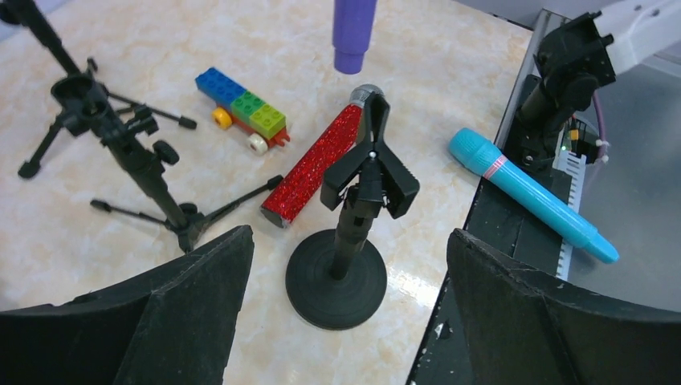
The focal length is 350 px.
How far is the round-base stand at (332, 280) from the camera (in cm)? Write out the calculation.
Physical size ≈ 10.8 cm
Endpoints: (287, 265), (383, 297)
Size in pixels = √((383 − 287)² + (297 − 265)²) = 101 px
Distance = focal length × physical size / size in pixels = 350 × 10.8 / 101 = 37.4 cm
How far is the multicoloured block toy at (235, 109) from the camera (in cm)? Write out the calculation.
Physical size ≈ 14.3 cm
Endpoints: (195, 80), (284, 144)
Size in pixels = √((284 − 195)² + (144 − 80)²) = 110 px
Distance = focal length × physical size / size in pixels = 350 × 14.3 / 110 = 45.5 cm
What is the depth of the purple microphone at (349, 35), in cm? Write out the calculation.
Physical size ≈ 2.9 cm
Endpoints: (332, 35), (369, 37)
Size in pixels = √((369 − 332)² + (37 − 35)²) = 37 px
Distance = focal length × physical size / size in pixels = 350 × 2.9 / 37 = 27.4 cm
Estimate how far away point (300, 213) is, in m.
0.42
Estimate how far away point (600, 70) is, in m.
0.40
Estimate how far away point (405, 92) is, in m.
0.54
